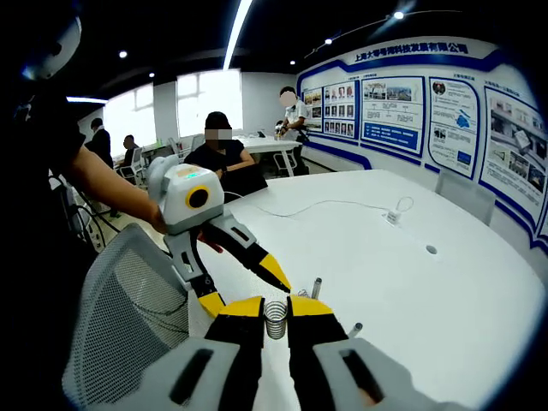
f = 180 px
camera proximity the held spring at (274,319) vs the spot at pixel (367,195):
held spring at (274,319)
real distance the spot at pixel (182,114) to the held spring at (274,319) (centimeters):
482
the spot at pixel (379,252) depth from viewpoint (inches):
15
